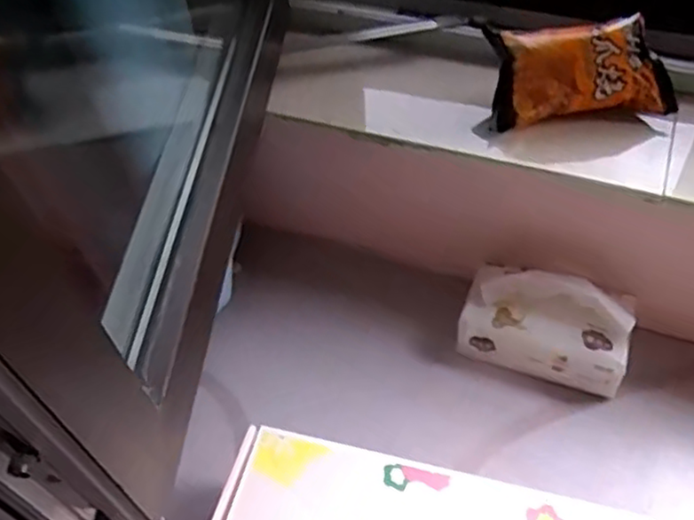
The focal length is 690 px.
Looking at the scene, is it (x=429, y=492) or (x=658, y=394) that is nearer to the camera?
(x=429, y=492)

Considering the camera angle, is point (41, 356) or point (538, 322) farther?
point (41, 356)

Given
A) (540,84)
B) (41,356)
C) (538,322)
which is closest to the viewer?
(540,84)

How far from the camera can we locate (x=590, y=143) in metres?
0.630

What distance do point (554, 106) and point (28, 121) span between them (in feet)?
1.487

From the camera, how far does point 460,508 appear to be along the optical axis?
1.747 feet

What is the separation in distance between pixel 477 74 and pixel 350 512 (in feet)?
1.451

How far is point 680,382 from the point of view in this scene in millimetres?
669

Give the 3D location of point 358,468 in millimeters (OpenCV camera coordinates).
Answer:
(10, 166, 550)

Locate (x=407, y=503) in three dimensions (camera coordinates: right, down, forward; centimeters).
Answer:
(4.7, 18.9, 53.4)

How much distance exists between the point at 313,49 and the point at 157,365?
1.318 ft

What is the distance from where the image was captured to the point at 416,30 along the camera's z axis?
0.693 meters

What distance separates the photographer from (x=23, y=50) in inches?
21.73

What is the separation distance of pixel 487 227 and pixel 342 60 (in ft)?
0.730

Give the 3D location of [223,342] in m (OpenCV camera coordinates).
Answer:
(-0.121, 0.080, 0.673)

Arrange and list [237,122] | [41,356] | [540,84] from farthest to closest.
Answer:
1. [41,356]
2. [540,84]
3. [237,122]

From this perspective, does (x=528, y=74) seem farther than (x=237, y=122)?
Yes

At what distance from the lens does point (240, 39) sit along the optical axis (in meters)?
0.581

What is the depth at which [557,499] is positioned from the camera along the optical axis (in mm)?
545

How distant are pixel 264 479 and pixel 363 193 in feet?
0.920

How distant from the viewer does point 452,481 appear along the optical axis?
1.795 ft

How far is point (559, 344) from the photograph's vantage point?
25.23 inches

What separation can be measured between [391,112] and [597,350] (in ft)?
1.018
